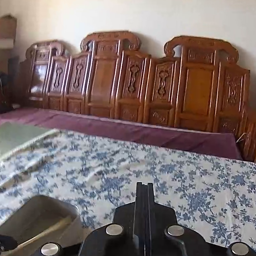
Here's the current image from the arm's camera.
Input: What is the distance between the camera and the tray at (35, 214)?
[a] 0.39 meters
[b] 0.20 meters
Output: [a] 0.39 meters
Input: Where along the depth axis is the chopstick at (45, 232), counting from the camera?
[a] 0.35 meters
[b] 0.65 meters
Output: [a] 0.35 meters
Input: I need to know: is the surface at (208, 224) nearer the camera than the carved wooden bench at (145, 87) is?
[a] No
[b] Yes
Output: [b] Yes
